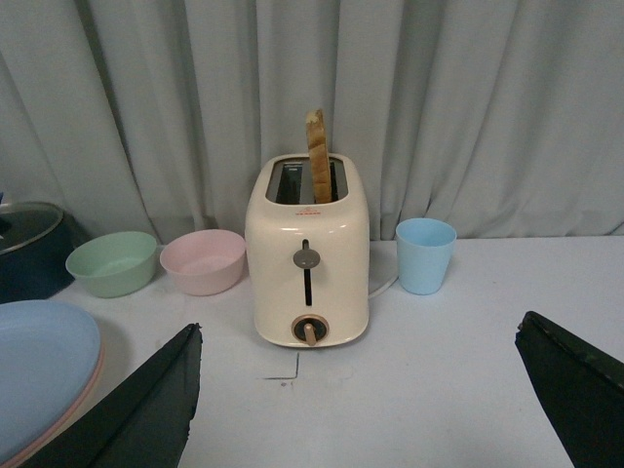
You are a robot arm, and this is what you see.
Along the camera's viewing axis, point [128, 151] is 54.6 cm out.
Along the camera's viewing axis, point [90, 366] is 39.2 cm out.
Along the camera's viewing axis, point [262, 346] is 44.4 cm out.
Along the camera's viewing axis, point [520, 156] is 54.8 cm out.
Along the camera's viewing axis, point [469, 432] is 35.2 cm out.
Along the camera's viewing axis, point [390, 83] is 47.2 cm out.
